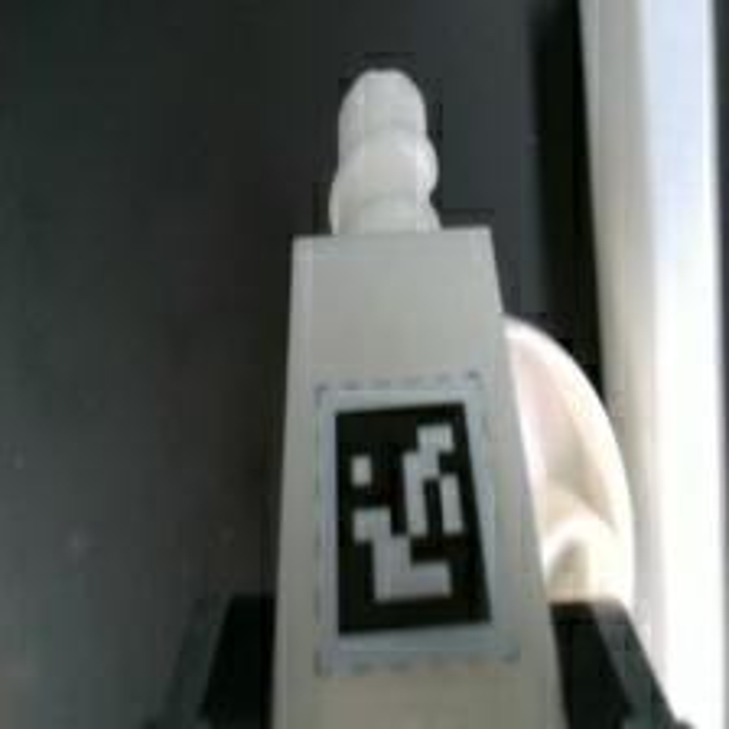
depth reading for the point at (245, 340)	168 millimeters.
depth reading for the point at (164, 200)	159 millimeters.
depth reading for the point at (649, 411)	161 millimeters.
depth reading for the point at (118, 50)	153 millimeters.
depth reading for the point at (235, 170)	161 millimeters.
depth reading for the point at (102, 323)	161 millimeters.
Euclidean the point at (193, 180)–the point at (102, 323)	38 millimeters.
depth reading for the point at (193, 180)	160 millimeters.
